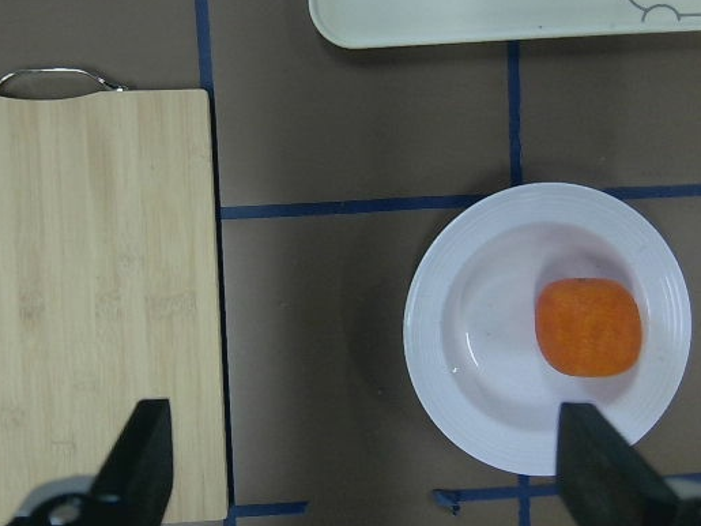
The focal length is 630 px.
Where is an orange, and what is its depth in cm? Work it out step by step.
Location: (588, 326)
Opposite edges: (588, 278), (588, 376)
Size in pixels = 376 − 278 = 98 px
True size ≈ 7.0 cm
Depth = focal length × true size ÷ size in pixels = 630 × 7.0 ÷ 98 = 45.0 cm
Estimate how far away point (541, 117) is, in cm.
50.4
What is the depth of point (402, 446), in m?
0.52
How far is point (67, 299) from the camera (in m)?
0.48
